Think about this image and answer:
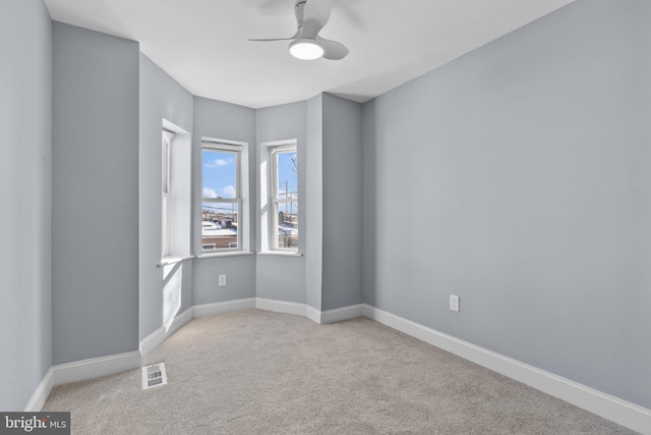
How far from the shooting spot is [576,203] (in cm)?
196

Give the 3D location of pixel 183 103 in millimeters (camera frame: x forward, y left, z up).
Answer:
(3381, 1523, 1222)

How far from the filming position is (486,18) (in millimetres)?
2154

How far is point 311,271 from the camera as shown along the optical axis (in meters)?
3.64

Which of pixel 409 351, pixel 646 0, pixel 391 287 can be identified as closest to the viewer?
pixel 646 0

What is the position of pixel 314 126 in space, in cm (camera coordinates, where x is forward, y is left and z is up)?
(360, 12, 103)

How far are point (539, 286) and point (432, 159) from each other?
137 centimetres

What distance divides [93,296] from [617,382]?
3.41 meters

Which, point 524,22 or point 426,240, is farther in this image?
point 426,240

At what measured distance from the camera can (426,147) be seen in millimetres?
3000

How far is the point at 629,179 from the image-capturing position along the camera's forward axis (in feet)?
5.75

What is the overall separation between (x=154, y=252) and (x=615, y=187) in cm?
339

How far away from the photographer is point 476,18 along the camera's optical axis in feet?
7.08

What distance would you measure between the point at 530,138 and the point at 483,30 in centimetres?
86

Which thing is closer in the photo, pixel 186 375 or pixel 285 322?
pixel 186 375

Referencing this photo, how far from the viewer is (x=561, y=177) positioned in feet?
6.66

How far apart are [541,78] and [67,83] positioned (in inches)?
130

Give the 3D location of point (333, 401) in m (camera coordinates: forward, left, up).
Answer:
(1.99, -0.05, -1.17)

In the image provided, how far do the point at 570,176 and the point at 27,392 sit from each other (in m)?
3.47

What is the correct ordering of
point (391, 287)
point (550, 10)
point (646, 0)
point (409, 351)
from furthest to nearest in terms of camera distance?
point (391, 287) > point (409, 351) > point (550, 10) > point (646, 0)

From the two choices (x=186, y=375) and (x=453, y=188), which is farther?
(x=453, y=188)

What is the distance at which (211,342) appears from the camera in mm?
2918

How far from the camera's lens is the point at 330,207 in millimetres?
3551
